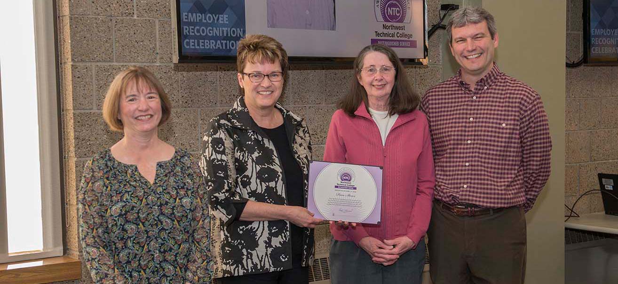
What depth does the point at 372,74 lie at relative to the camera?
2.46m

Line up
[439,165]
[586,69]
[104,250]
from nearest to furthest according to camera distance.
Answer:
1. [104,250]
2. [439,165]
3. [586,69]

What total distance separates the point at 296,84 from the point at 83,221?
6.04ft

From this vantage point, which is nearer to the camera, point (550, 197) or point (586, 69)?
point (550, 197)

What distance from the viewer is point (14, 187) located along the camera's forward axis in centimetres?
292

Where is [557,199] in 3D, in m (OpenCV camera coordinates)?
(1.61, 0.37, 3.92)

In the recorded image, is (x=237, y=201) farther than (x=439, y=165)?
No

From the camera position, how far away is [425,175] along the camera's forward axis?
2.53m

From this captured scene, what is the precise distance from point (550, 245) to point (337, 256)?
2.02 m

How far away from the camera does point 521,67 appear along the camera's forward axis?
12.2 feet

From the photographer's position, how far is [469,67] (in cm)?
262

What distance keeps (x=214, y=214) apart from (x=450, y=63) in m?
2.15

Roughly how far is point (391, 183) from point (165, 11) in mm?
1489

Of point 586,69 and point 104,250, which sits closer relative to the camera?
point 104,250

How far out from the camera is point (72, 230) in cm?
299

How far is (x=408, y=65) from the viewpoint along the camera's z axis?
3.71 meters

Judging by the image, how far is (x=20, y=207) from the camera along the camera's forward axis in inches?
116

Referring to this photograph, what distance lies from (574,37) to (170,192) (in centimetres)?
372

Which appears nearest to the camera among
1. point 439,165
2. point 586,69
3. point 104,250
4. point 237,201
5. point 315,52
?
point 104,250

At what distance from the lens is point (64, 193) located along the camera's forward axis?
9.81 feet

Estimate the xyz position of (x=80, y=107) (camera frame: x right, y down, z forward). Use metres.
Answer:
(-1.09, -0.16, 2.89)

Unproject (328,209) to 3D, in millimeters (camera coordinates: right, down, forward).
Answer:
(77, 263, 2344)

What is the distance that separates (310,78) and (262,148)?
1278 millimetres
